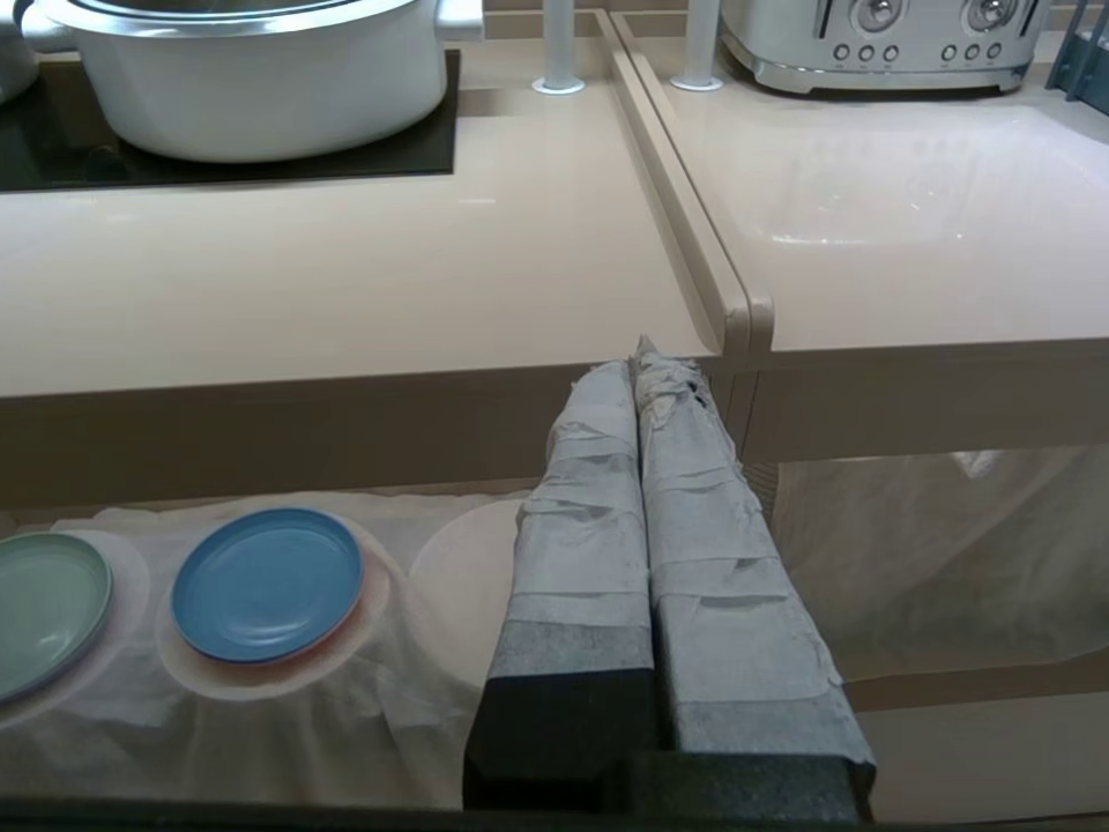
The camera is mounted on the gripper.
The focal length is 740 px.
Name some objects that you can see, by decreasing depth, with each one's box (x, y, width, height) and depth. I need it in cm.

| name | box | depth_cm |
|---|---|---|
| blue plate | [172, 508, 191, 155] | 81.7 |
| silver cooking pot | [22, 0, 461, 163] | 57.9 |

